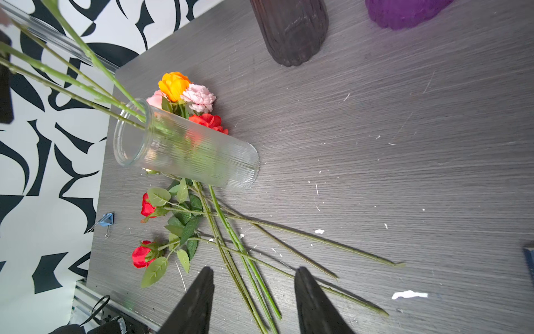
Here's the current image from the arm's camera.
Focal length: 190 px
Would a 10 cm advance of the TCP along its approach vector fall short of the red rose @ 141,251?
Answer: yep
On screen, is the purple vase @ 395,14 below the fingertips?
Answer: nope
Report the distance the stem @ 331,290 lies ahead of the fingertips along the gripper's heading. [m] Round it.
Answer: 0.09 m
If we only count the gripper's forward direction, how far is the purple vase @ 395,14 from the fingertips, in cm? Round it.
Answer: 24 cm
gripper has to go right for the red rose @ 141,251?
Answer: nope
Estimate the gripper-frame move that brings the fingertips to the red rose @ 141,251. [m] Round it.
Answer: left: 0.24 m, then down: 0.24 m, then forward: 0.23 m
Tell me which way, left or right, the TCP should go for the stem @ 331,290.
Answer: right
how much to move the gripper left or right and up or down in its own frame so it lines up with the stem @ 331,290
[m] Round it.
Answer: right: 0.10 m, then down: 0.16 m
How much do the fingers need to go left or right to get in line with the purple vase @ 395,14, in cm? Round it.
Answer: right: 19 cm
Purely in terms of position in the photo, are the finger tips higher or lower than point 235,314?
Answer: higher
